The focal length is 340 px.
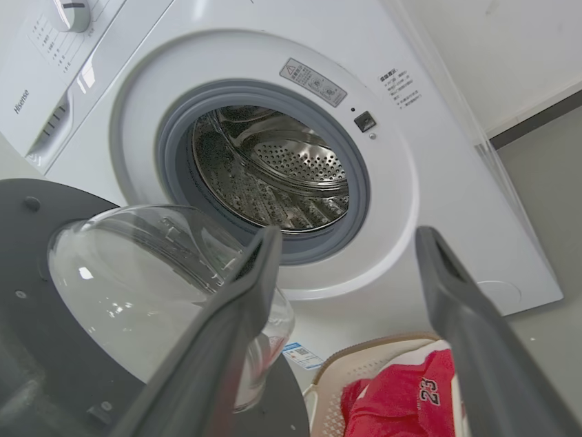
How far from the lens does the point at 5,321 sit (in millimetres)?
258

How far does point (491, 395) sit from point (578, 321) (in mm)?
646

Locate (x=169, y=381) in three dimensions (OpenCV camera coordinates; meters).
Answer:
(-0.023, 0.030, 0.067)

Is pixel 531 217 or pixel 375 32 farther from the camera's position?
pixel 531 217

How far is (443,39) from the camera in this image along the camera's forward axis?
2.688 ft

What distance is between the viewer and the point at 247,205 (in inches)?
34.20

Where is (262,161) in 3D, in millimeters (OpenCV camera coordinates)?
(-78, -159, 972)

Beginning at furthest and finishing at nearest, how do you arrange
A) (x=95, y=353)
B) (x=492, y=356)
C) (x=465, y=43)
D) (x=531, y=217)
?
1. (x=465, y=43)
2. (x=531, y=217)
3. (x=95, y=353)
4. (x=492, y=356)

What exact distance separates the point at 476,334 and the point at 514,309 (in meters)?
0.62

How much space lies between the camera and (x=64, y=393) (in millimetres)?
245

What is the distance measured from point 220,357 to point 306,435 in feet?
1.37

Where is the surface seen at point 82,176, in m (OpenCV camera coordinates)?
(-0.344, -0.070, 0.615)

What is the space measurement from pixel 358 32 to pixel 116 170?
1.434 ft

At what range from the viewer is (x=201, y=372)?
0.07m

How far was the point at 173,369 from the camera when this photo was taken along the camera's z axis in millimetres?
69

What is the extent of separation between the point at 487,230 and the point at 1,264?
0.54 m

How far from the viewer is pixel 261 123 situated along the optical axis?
2.953ft

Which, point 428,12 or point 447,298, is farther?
point 428,12

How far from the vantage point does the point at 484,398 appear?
0.199ft

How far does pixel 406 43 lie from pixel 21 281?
41.2 centimetres

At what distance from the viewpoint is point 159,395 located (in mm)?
65

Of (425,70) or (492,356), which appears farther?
(425,70)

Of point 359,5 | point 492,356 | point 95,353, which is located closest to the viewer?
point 492,356
